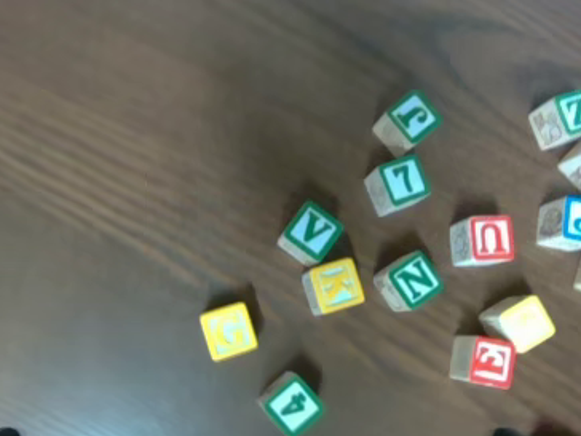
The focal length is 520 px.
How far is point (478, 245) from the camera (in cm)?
34.8
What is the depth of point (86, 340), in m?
0.349
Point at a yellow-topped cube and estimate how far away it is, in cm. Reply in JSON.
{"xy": [225, 323], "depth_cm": 32.8}
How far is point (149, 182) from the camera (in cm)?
36.4
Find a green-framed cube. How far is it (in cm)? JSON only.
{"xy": [307, 240], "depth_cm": 33.8}
